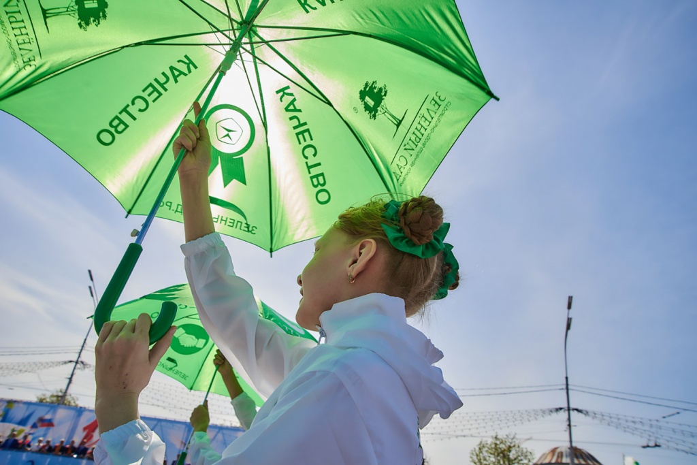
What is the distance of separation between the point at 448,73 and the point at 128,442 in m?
2.74

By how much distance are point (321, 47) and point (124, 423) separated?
2697mm

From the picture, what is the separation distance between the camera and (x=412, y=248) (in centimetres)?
138

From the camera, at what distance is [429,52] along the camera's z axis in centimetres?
281

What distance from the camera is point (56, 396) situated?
130 ft

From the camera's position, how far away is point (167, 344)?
101 centimetres

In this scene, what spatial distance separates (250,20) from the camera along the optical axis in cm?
280

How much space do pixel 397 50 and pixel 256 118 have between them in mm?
1117

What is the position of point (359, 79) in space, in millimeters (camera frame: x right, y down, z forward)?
(79, -1071, 2965)

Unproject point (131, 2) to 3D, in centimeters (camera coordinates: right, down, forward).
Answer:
(-139, -147, 271)

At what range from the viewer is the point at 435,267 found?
1.52 metres

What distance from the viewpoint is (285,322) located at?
4902 millimetres

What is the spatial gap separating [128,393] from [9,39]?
2.49m

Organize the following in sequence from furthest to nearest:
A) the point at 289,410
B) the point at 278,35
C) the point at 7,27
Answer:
the point at 278,35 > the point at 7,27 > the point at 289,410

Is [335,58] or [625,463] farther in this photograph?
[625,463]

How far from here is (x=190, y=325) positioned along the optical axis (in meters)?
5.55

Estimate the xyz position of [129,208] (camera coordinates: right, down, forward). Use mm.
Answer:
(-1566, -170, 3035)

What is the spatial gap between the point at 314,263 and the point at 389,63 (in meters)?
1.94

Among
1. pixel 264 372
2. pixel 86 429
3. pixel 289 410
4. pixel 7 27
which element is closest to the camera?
pixel 289 410

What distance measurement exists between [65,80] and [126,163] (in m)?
0.60

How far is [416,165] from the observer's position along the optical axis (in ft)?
9.74

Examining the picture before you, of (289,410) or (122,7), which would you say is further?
(122,7)
